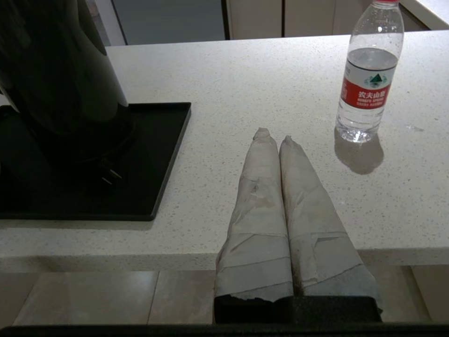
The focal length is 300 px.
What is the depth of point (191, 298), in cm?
106.4
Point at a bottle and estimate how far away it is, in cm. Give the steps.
Position in the image: (378, 32)
Opposite edges: (345, 64), (393, 74)
Span in pixels = sqrt((393 - 345)^2 + (74 - 64)^2) = 49 px
Real span ≈ 5.8 cm
Depth = focal length * real span / span in pixels = 300 * 5.8 / 49 = 35.5 cm
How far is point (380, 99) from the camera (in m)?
0.384
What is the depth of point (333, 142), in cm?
43.7
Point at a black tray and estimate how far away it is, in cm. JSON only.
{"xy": [33, 193], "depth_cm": 39.6}
